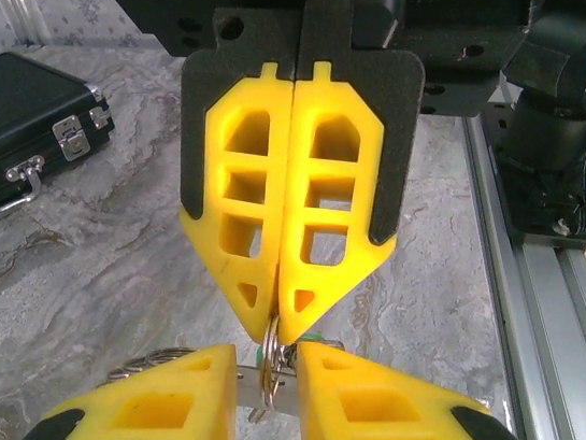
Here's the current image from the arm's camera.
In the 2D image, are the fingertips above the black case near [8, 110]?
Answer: no
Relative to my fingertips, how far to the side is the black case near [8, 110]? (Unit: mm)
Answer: 242 mm to the left
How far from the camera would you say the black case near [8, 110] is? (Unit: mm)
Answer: 396 mm
